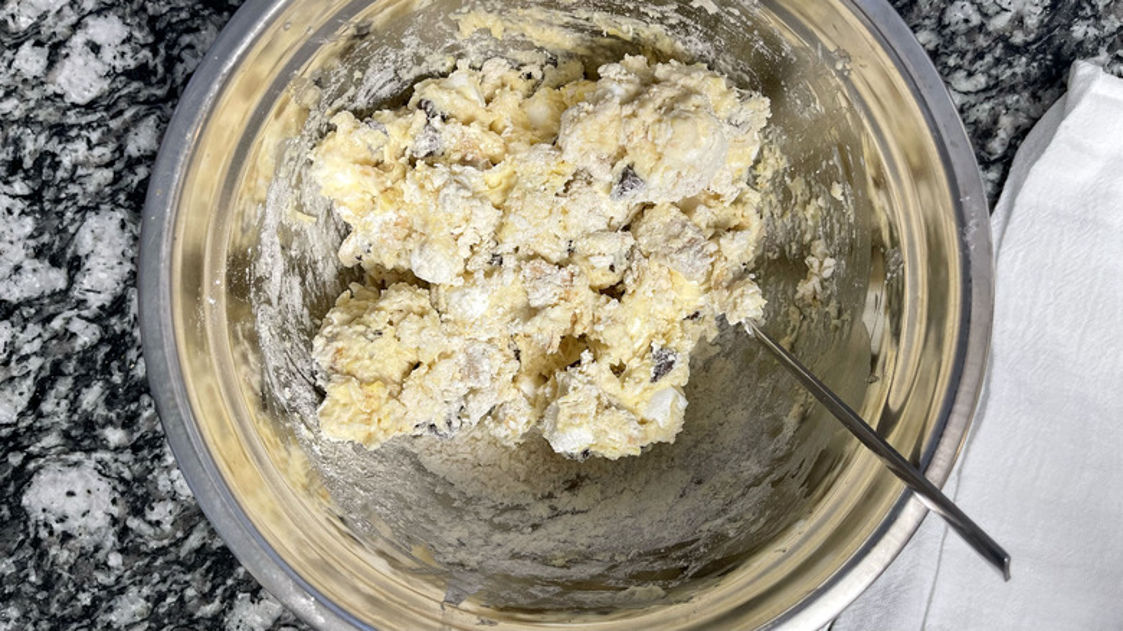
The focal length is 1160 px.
(1) Distance of the metal spoon from the lens? Answer in cm. Just the number.
Solution: 36.4
